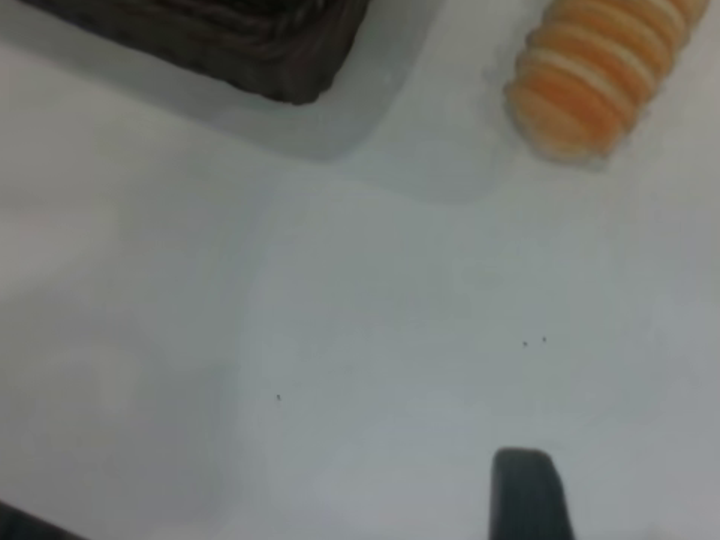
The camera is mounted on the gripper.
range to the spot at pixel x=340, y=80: 44.6 cm
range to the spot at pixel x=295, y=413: 40.1 cm
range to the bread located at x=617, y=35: 39.5 cm
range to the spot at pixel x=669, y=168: 42.0 cm
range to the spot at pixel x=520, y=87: 40.4 cm
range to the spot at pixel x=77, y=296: 42.6 cm
